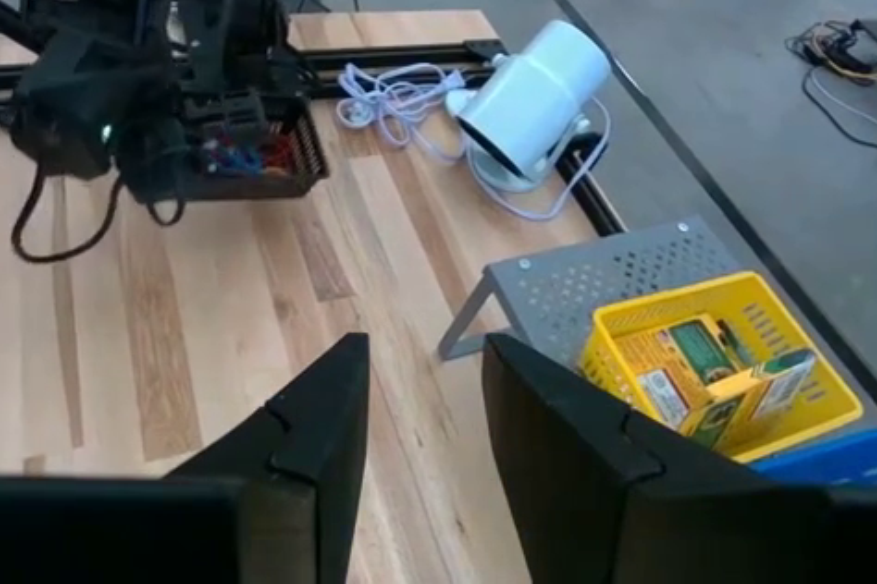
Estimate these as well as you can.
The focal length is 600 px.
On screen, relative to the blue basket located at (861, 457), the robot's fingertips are higher.
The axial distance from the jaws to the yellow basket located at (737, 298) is 307 millimeters.
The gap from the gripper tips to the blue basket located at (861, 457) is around 413 millimeters.
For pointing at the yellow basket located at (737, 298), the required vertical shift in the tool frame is down.
